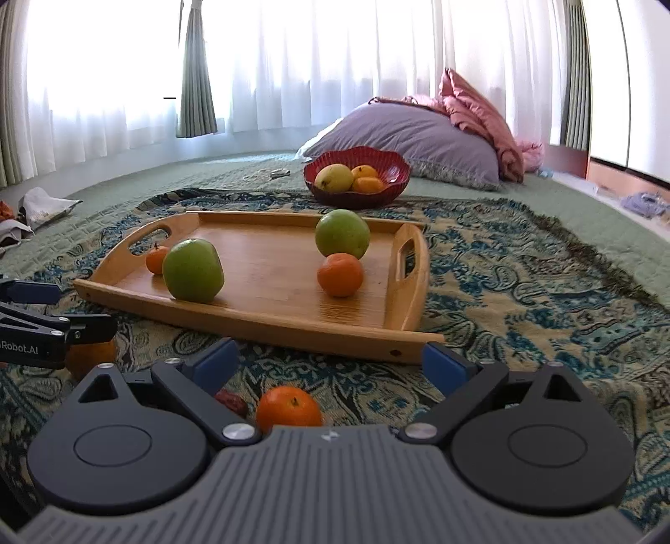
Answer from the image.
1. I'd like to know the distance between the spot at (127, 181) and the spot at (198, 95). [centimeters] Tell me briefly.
Best guess: 72.4 cm.
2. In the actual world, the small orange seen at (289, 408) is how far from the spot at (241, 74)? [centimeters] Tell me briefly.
Straight line: 189.3 cm.
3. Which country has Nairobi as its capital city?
Kenya
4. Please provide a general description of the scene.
The photo shows a bright room with sheer white curtains, in which a patterned cloth is spread over a pale green surface. A wooden tray and a red bowl, both holding fruit, rest on the cloth, with a purple pillow and pink fabric behind them. Parts of a dark robotic gripper are visible in the foreground.
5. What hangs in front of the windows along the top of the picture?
Sheer white curtains and darker drapes
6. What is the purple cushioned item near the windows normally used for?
It appears to be a pillow, which is normally used to support the head while resting or sleeping.
